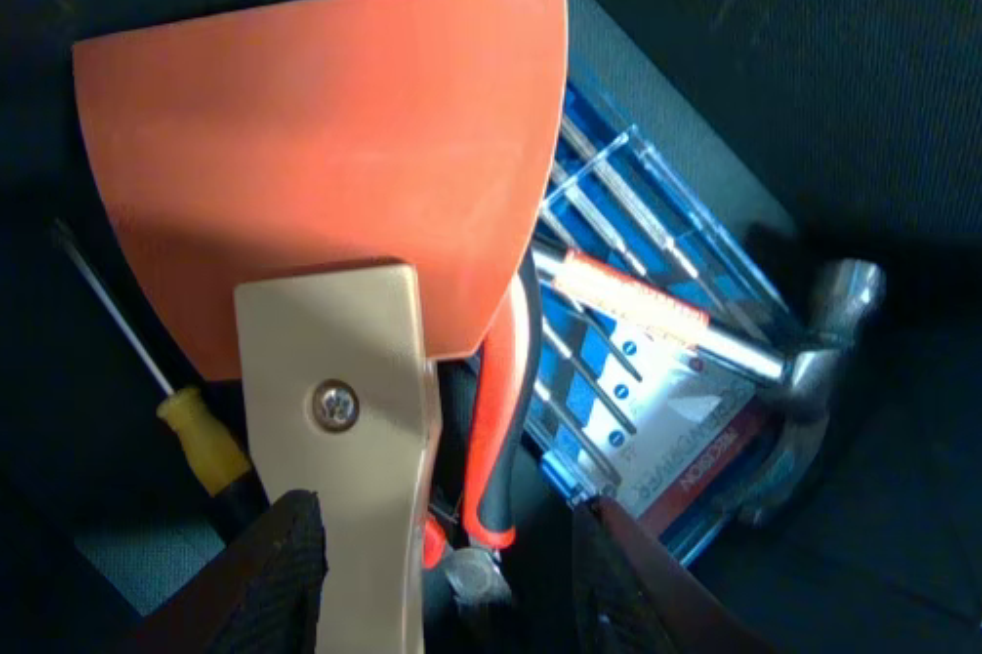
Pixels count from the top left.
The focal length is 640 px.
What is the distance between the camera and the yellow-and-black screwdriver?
Its depth is about 13.7 centimeters.
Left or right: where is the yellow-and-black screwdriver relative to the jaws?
I'd say left.
